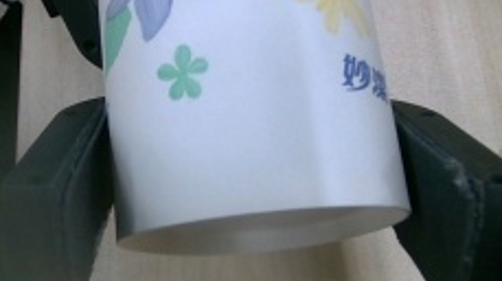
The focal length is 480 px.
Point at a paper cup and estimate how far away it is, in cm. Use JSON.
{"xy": [257, 163], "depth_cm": 6.0}
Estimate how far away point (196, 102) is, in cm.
6.3
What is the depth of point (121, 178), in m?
0.07
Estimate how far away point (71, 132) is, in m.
0.07
